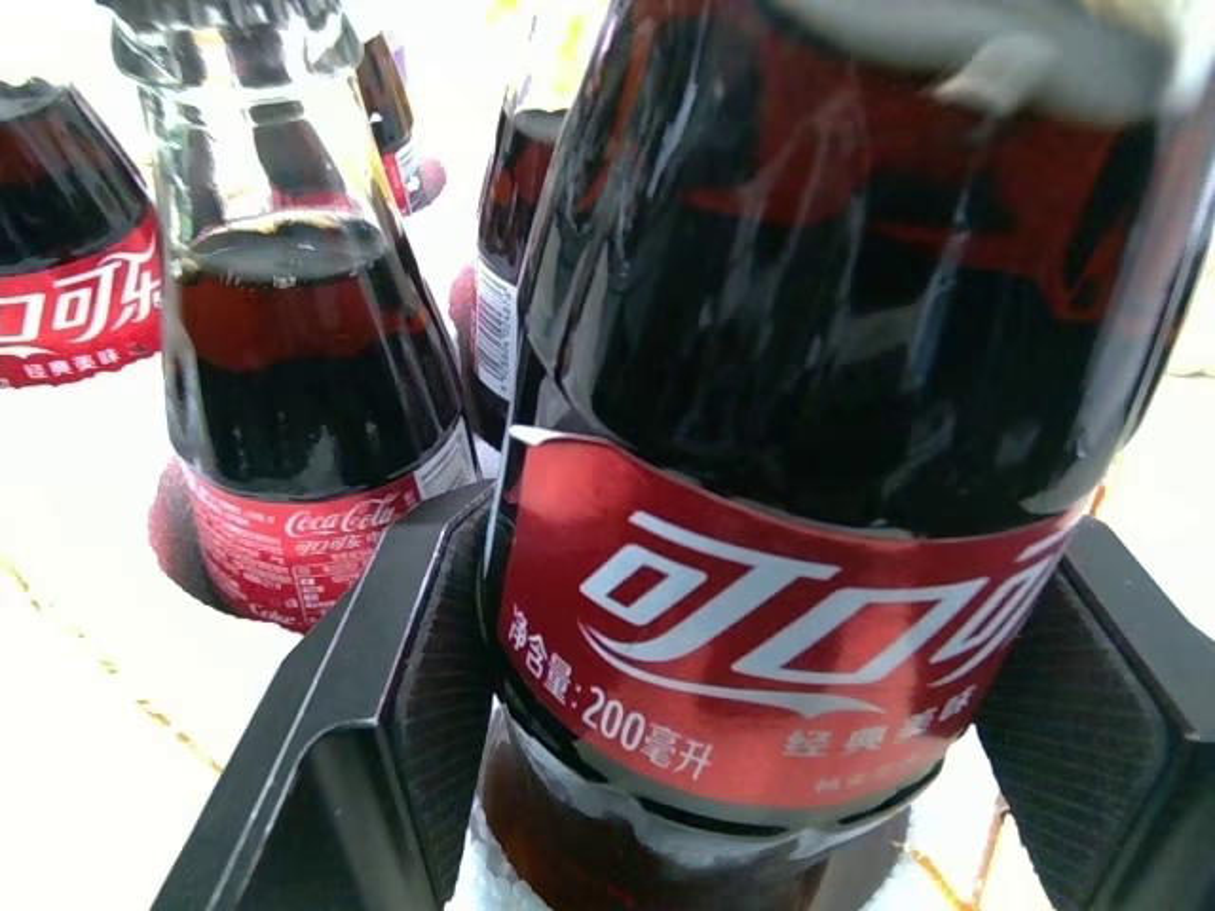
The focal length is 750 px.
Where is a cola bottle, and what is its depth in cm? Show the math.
Pixel: (78, 219)
Edges: (80, 95), (80, 378)
Span in pixels = 378 − 95 = 283 px
Actual span ≈ 5.8 cm
Distance from the camera = focal length × actual span / span in pixels = 750 × 5.8 / 283 = 15.4 cm
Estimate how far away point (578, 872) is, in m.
0.083
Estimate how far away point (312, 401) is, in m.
0.119
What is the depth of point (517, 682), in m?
0.070
